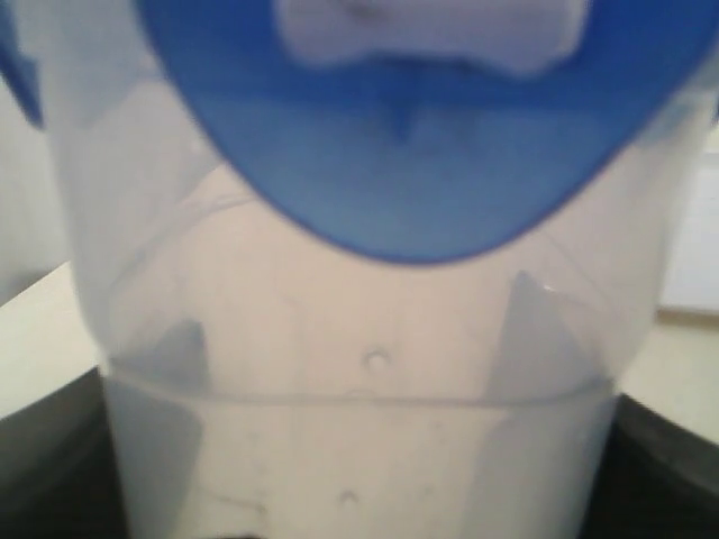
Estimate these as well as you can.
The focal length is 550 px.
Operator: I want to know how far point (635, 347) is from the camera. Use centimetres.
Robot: Around 25.8 cm.
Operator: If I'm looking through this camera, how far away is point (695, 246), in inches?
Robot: Around 12.5 in.
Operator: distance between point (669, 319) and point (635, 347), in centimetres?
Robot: Around 3.0 cm.
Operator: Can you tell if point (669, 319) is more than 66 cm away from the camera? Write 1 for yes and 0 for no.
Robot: 0
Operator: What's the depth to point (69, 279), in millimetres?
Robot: Around 394 mm.
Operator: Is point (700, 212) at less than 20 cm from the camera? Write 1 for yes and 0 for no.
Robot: 0
